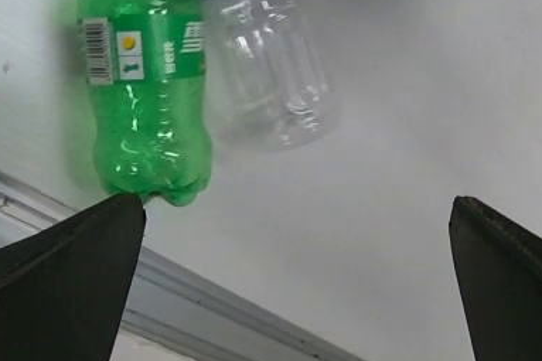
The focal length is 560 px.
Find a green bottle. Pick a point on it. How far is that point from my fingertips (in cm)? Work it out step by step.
Where the fingertips would meet: at (293, 206), depth ≈ 14.9 cm
Green bottle: at (140, 17), depth ≈ 25.7 cm
Ahead = object depth − fingertip depth = 25.7 − 14.9 = 10.8 cm
Right of the fingertips ≈ -7.5 cm
Down from the fingertips ≈ -7.5 cm
Distance = √(ahead² + right² + down²) = √(10.8² + (-7.5)² + (-7.5)²) = 15.1 cm
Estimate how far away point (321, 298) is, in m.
0.421
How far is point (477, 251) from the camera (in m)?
0.125
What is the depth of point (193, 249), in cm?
35.5
